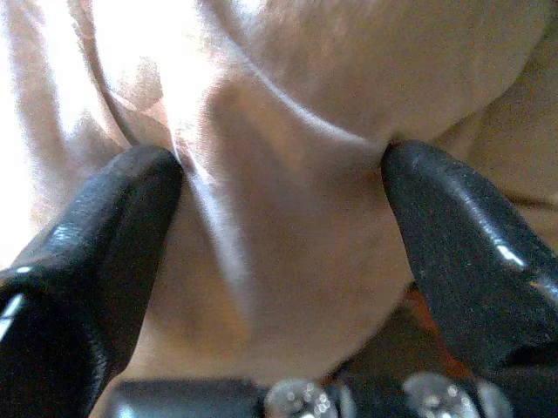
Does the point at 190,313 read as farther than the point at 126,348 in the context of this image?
Yes

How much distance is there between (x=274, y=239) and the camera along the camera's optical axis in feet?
0.312

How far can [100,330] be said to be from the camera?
59 mm

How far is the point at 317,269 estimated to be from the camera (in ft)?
0.344

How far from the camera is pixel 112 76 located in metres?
0.085

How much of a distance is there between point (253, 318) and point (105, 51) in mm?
81

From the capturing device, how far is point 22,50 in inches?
3.59

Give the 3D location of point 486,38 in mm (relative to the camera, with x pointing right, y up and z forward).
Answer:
(54, 43, 89)

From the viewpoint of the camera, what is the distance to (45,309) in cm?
5.1

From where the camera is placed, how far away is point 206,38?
7.3 centimetres

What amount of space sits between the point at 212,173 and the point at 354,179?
0.038 metres

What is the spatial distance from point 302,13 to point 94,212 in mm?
56

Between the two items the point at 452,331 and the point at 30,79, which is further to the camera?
the point at 30,79

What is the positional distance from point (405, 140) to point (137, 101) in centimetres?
6.9

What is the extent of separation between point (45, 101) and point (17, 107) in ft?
0.033

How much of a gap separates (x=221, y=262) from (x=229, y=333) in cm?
2.4

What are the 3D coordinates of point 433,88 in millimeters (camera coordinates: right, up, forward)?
(41, 30, 89)

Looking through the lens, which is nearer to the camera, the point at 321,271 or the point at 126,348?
the point at 126,348

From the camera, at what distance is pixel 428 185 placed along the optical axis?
7.5cm

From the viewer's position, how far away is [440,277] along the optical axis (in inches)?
2.83

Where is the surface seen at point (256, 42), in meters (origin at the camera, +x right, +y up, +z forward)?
(-0.004, 0.034, 0.072)
